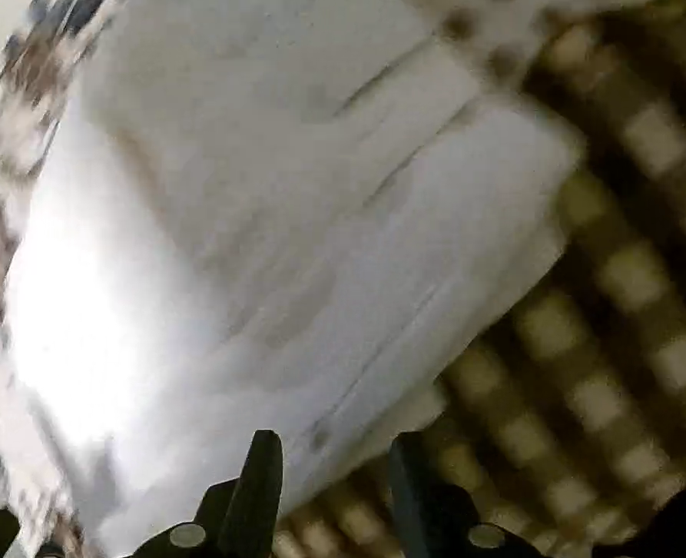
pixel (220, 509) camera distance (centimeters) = 8.7
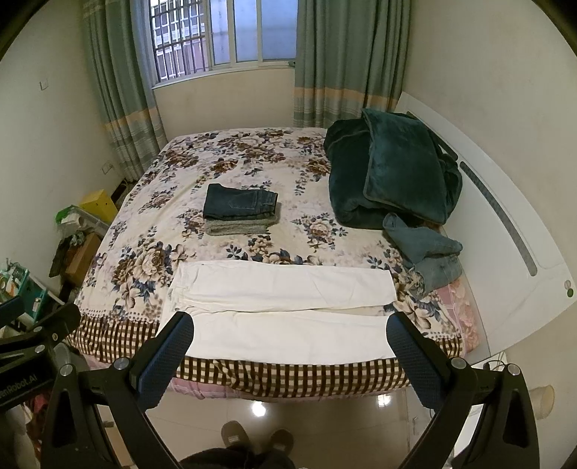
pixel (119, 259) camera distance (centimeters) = 84.3
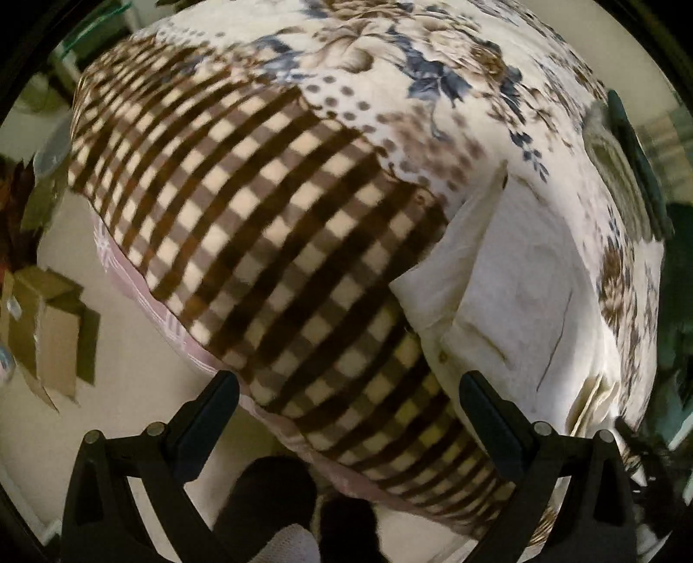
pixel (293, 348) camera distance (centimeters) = 17.2
